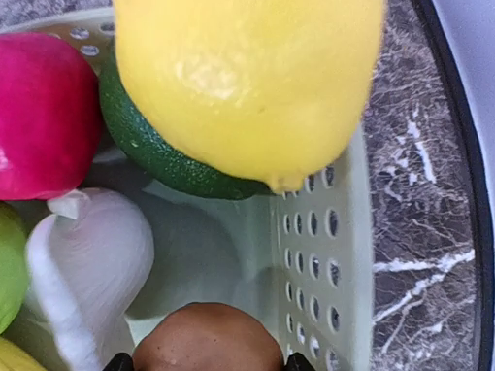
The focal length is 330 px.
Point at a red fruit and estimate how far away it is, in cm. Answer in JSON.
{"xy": [19, 120], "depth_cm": 9.8}
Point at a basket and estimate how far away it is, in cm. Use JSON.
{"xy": [287, 258], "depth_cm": 14.2}
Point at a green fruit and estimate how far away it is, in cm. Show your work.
Pixel: (180, 172)
Opposite edges: (100, 87), (230, 199)
Size in the image = sqrt((230 - 100)^2 + (199 - 87)^2) = 172 px
True size: about 6.5 cm
Depth = focal length * true size / size in the image = 330 * 6.5 / 172 = 12.5 cm
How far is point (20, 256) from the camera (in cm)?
12.7
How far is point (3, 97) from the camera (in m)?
0.096
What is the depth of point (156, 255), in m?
0.160
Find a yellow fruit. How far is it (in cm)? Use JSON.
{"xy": [247, 64], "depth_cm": 5.2}
